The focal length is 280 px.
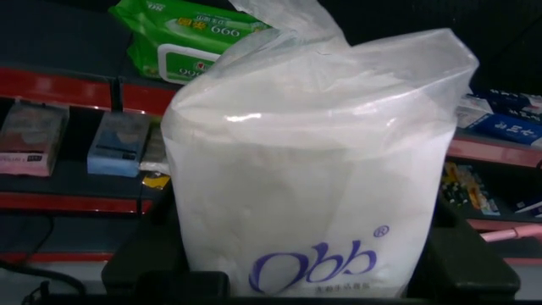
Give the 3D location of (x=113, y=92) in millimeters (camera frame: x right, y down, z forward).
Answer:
(-218, -85, 394)

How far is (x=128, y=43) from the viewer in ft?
1.423

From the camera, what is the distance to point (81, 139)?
2.455 ft

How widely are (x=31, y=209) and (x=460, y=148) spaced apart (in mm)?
975

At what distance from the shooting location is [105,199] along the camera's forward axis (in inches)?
27.76

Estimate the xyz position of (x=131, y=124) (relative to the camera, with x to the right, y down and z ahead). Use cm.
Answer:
(-37.9, -8.0, 77.5)

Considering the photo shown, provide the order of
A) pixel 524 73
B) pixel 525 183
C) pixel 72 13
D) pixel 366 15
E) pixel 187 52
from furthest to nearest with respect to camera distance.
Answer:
1. pixel 525 183
2. pixel 524 73
3. pixel 366 15
4. pixel 72 13
5. pixel 187 52

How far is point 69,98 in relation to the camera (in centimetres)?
38.7

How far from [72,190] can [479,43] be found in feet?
3.700

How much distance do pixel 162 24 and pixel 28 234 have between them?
3.250 ft

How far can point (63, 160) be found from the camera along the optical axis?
710mm

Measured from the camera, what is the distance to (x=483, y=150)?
1.840 ft

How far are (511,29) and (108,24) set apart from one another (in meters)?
0.948

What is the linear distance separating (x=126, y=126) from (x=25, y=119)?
0.228 meters

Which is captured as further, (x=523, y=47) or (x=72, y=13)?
(x=523, y=47)

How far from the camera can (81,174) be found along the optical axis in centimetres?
70.7

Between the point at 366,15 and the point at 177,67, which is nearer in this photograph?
the point at 177,67

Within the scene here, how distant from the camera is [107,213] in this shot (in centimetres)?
73.1

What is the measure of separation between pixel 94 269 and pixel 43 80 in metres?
0.836

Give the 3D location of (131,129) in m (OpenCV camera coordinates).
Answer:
(-0.374, -0.065, 0.766)

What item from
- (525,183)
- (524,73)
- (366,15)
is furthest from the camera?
(525,183)

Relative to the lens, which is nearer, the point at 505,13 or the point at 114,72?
the point at 114,72

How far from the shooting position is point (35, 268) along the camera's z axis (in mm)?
913
